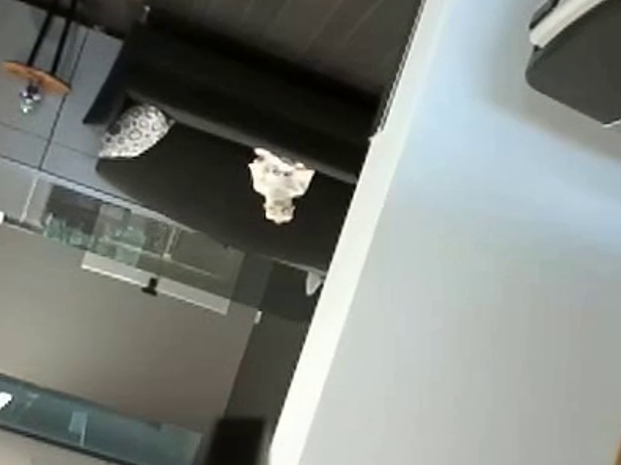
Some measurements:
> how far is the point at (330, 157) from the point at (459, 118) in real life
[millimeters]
4416
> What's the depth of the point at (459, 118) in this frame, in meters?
0.989
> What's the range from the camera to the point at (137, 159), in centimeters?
581.2
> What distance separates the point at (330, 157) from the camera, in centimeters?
539.8
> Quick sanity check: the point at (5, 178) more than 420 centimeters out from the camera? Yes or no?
Yes.
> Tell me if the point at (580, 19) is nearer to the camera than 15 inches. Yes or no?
No.
